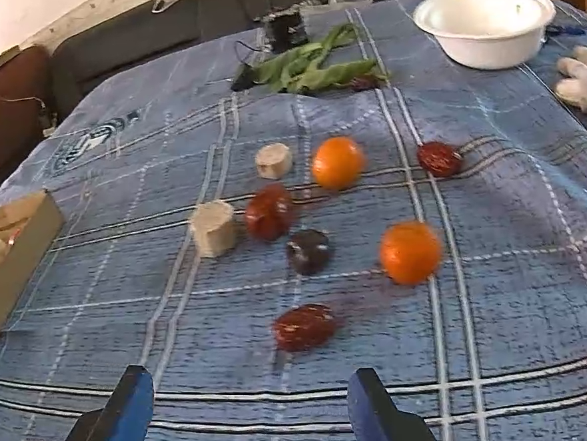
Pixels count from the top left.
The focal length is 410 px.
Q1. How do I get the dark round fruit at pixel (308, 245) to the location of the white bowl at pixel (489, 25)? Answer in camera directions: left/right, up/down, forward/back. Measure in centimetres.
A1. 23 cm to the right, then 25 cm up, then 12 cm forward

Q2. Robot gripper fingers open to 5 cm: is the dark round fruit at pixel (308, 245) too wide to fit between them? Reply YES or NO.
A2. NO

